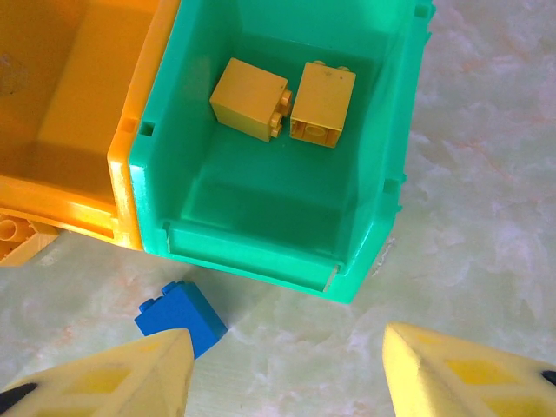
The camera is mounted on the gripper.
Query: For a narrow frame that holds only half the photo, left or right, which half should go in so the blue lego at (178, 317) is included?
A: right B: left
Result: B
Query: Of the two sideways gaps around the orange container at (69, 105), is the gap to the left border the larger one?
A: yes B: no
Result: B
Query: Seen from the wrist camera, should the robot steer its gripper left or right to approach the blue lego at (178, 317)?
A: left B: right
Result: A
